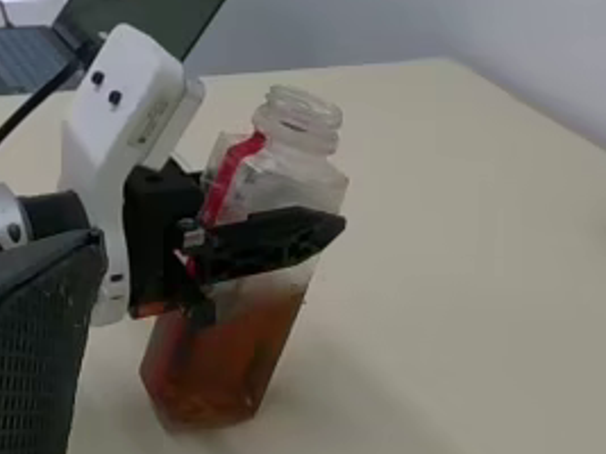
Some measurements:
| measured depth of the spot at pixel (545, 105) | 33 inches |
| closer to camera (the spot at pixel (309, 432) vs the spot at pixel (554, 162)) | the spot at pixel (309, 432) |
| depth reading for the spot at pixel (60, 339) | 4 inches |
